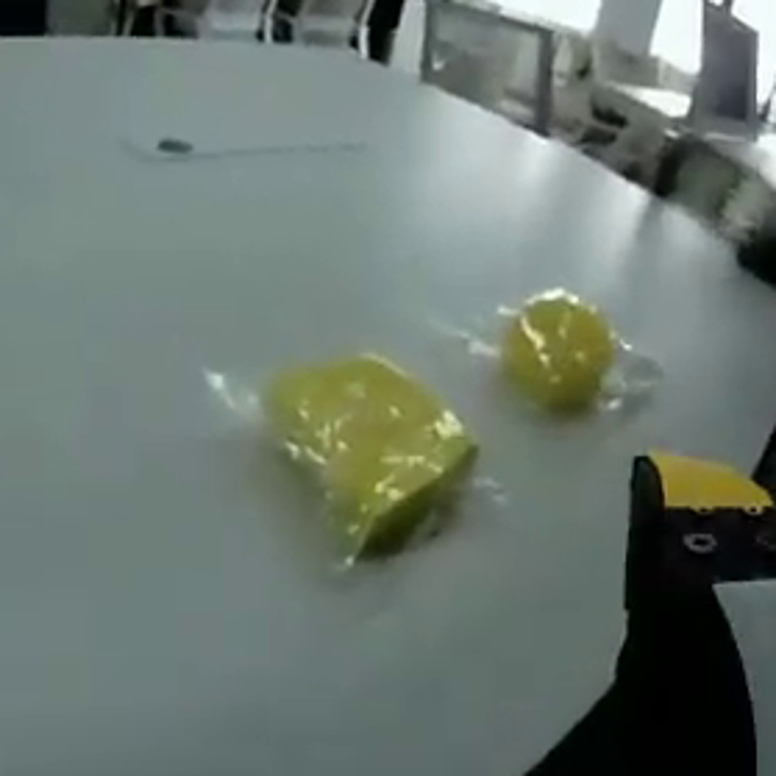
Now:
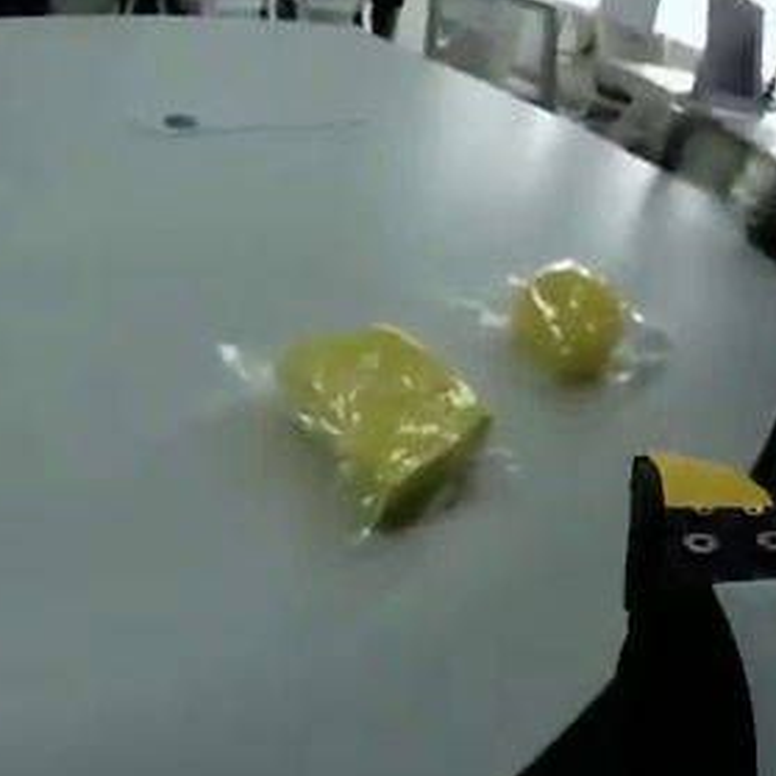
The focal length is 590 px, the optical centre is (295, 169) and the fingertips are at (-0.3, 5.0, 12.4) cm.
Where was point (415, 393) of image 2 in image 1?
[402, 423]
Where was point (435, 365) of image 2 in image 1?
[422, 395]
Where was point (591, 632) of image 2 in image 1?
[585, 644]
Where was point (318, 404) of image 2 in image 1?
[304, 433]
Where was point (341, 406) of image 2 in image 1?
[327, 435]
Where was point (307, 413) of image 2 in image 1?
[293, 441]
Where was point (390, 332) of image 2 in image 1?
[377, 362]
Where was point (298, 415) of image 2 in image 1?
[285, 444]
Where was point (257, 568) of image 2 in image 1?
[242, 594]
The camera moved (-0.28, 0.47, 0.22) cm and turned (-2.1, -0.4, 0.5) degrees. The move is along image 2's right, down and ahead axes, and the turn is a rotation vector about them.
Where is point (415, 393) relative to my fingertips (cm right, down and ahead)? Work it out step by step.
In image 1: (402, 423)
Lens distortion: too large to triangulate
Depth ~ 25.7 cm
Right of the camera ~ 5.6 cm
Down from the camera ~ 10.4 cm
From the fingertips = (right, down, depth) - fingertips = (5.6, 10.4, 25.7) - (-0.3, 5.0, 12.4) = (5.9, 5.4, 13.3) cm
Between the fingers? no
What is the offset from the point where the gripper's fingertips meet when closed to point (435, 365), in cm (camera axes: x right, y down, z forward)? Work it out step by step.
In image 1: (422, 395)
Lens distortion: too large to triangulate
Depth ~ 27.6 cm
Right of the camera ~ 6.9 cm
Down from the camera ~ 9.7 cm
From the fingertips = (right, down, depth) - fingertips = (6.9, 9.7, 27.6) - (-0.3, 5.0, 12.4) = (7.2, 4.7, 15.2) cm
Between the fingers? no
